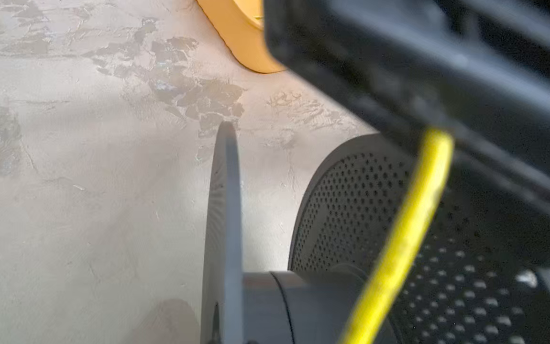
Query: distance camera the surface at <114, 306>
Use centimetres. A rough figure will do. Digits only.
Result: 22
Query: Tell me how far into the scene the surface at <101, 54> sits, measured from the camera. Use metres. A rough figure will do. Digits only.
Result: 0.33
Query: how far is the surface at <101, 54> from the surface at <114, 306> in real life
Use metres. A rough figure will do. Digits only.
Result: 0.25
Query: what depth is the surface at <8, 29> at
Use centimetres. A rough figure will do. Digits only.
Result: 30
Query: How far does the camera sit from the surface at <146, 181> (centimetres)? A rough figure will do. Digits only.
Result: 27
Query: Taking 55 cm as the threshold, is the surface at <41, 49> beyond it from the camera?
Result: no
